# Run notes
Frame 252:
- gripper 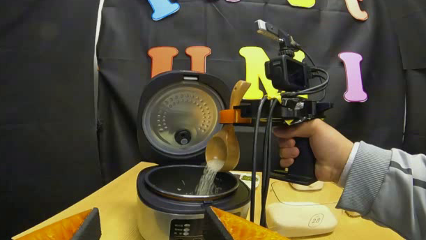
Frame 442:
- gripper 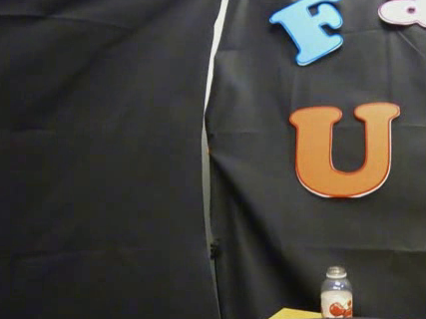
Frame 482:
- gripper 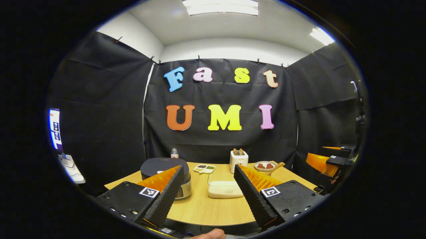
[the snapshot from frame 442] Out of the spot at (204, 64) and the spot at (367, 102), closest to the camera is the spot at (367, 102).
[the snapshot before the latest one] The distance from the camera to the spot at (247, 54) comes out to 41.3 inches.
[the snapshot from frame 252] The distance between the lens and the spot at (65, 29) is 30.8 inches.
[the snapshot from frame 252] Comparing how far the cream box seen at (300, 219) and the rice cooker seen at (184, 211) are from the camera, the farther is the cream box.
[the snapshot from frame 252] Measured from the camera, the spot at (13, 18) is 20.1 inches away.
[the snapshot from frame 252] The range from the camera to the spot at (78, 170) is 36.9 inches.
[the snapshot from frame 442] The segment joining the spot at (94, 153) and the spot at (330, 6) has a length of 34.0 inches.
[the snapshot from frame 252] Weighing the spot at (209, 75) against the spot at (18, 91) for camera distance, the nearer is the spot at (209, 75).
